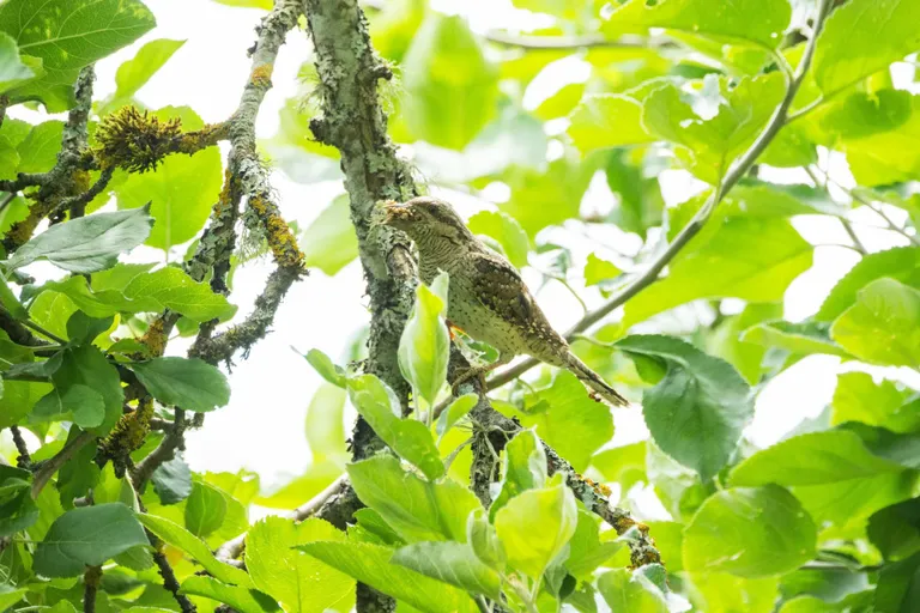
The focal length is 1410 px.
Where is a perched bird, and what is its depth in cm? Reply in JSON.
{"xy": [486, 292], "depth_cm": 77.0}
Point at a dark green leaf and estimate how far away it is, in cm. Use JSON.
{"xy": [692, 402], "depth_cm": 60.7}
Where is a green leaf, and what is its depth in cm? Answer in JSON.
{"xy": [726, 267], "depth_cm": 72.3}
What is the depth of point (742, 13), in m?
0.60
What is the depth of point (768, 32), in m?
0.61
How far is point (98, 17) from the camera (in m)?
0.48
